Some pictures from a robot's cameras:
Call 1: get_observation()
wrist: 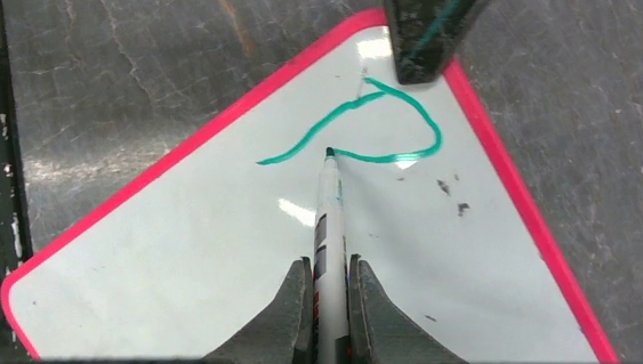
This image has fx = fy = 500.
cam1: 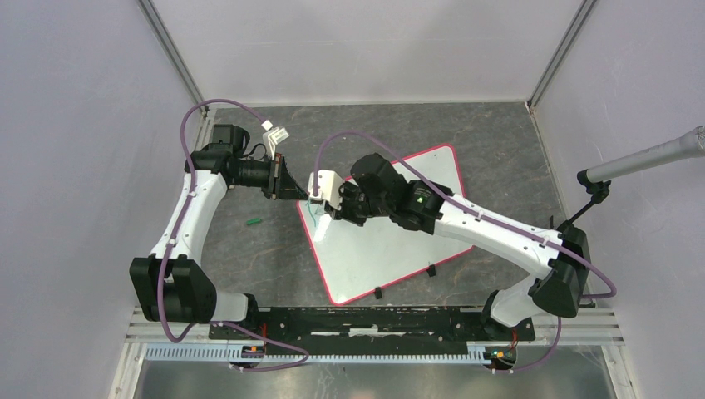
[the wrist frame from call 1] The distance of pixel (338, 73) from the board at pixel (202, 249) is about 109mm.
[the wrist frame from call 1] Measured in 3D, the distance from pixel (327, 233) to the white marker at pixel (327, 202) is 20mm.
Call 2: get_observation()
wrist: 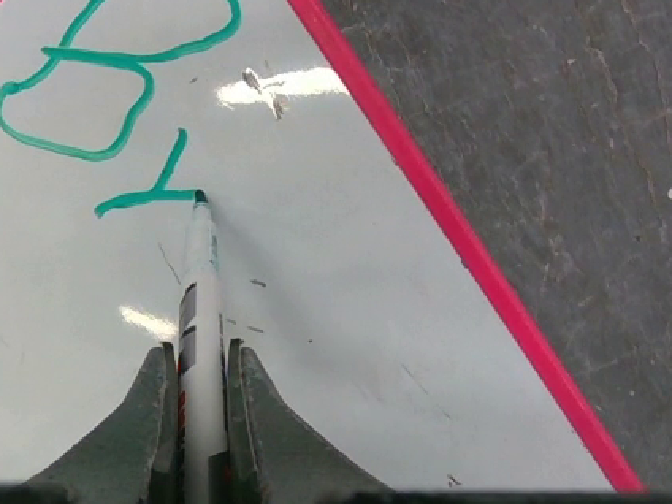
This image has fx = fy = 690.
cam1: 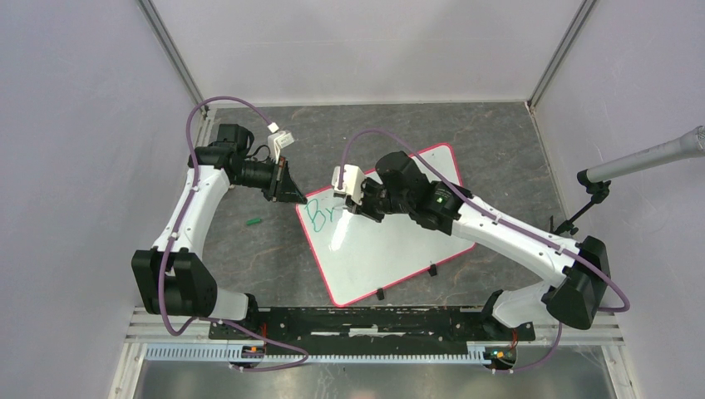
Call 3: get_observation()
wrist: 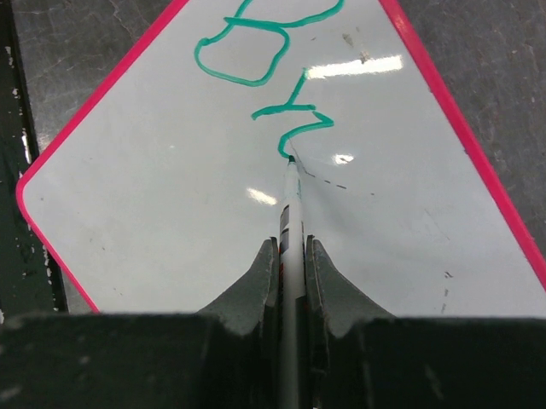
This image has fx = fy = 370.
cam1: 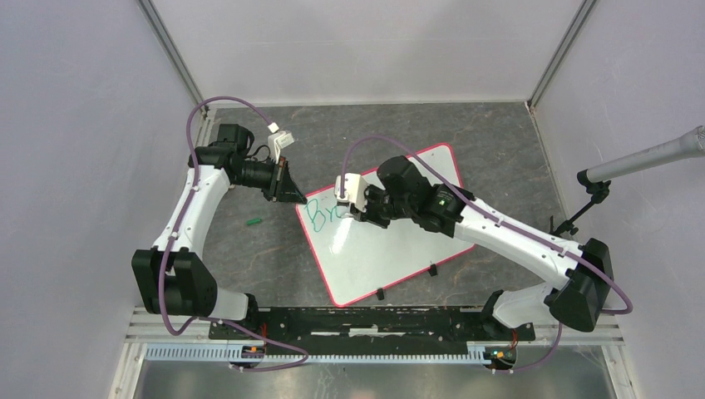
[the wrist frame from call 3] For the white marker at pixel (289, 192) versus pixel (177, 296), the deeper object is pixel (177, 296).
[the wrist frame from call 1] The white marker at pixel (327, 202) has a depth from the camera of 163mm.
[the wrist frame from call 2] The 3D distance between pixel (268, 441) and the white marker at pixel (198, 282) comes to 72mm.
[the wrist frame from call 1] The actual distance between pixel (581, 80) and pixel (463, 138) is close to 345mm.
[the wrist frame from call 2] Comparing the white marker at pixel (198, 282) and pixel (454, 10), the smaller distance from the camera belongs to the white marker at pixel (198, 282).
